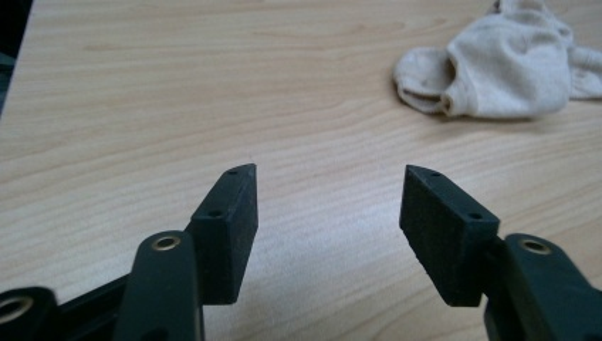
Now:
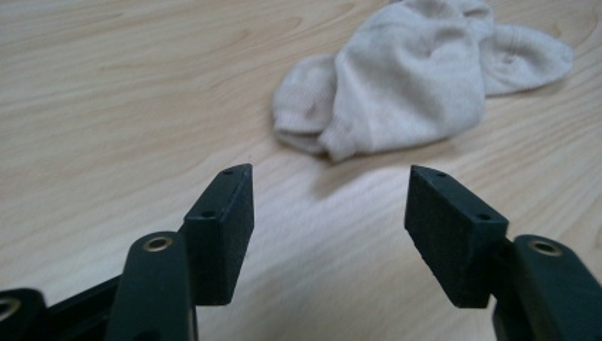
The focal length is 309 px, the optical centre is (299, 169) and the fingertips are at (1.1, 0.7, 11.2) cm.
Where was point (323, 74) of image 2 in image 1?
[432, 59]
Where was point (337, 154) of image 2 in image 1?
[456, 108]
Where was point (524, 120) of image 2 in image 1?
[596, 118]
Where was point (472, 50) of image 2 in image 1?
[561, 52]
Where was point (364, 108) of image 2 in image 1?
[472, 83]
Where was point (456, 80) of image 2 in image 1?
[548, 71]
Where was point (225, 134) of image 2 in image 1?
[355, 89]
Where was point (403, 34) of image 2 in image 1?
[508, 33]
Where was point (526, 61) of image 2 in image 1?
[597, 77]
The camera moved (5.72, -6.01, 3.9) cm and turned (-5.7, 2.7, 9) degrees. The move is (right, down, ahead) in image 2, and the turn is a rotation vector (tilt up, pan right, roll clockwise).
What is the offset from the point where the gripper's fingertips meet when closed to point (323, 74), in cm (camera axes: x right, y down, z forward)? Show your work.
Same point in image 1: (432, 59)
Lens distortion: small
Corrected for the turn = (432, 59) rotated by (5.7, -2.7, -9) degrees = (399, 6)
Shift in x = 399 - 323 = 76 px
Pixels from centre = 399 - 299 = 100 px
Depth = (focal length * move right - pixels from centre * move ahead) / shift = (309 * 5.72 - 100 * 3.9) / 76 = (1767.48 - 390) / 76 = 1377.48 / 76 = 18.1 cm
Right of the camera = (x - centre x) * depth / focal length = (323 - 299) * 18.1 / 309 = 1.4 cm
Down from the camera = (y - centre y) * depth / focal length = (74 - 169) * 18.1 / 309 = -5.6 cm
Offset = (right, down, depth) - fingertips = (1.4, -5.6, 18.1) - (1.1, 0.7, 11.2) = (0.3, -6.3, 6.9) cm
Is that point where the fingertips would close? no
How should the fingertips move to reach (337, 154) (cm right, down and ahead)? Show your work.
Same point in image 1: (456, 108)
Lens distortion: small
Corrected for the turn = (456, 108) rotated by (5.7, -2.7, -9) degrees = (428, 54)
Shift in y = 54 - 154 = -100 px
Pixels from centre = 54 - 169 = -115 px
Depth = (focal length * move down - pixels from centre * move ahead) / shift = (309 * (-6.01) - (-115) * 3.9) / (-100) = (-1857.09 - (-448.5)) / (-100) = -1408.59 / (-100) = 14.1 cm
Right of the camera = (x - centre x) * depth / focal length = (337 - 299) * 14.1 / 309 = 1.7 cm
Down from the camera = (y - centre y) * depth / focal length = (154 - 169) * 14.1 / 309 = -0.7 cm
Offset = (right, down, depth) - fingertips = (1.7, -0.7, 14.1) - (1.1, 0.7, 11.2) = (0.6, -1.4, 2.9) cm
Is that point where the fingertips would close? no
